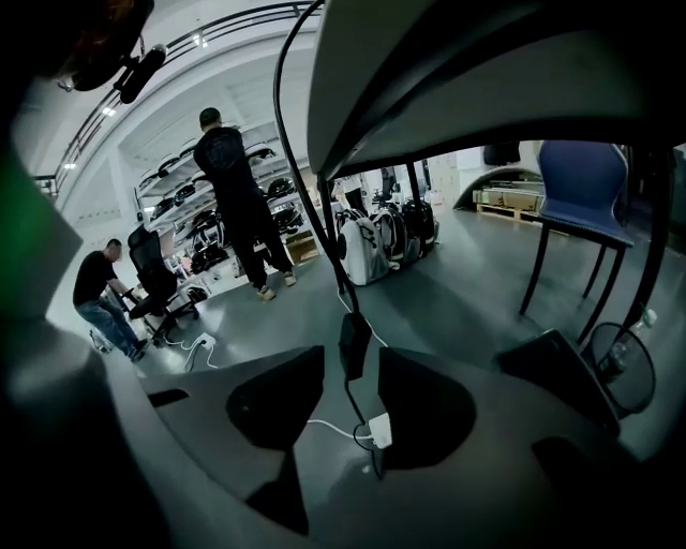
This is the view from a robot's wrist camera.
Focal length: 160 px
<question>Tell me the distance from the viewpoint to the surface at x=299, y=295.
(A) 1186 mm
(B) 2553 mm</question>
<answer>(A)</answer>
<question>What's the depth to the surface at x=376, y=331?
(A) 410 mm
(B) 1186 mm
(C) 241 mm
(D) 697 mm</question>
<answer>(D)</answer>
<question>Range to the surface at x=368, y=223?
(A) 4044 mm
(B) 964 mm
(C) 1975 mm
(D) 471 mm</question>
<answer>(B)</answer>
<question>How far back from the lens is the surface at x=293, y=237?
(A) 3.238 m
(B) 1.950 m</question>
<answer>(B)</answer>
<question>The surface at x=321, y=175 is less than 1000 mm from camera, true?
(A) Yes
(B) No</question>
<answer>(A)</answer>
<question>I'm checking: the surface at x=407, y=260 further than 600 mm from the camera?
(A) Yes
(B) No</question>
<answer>(A)</answer>
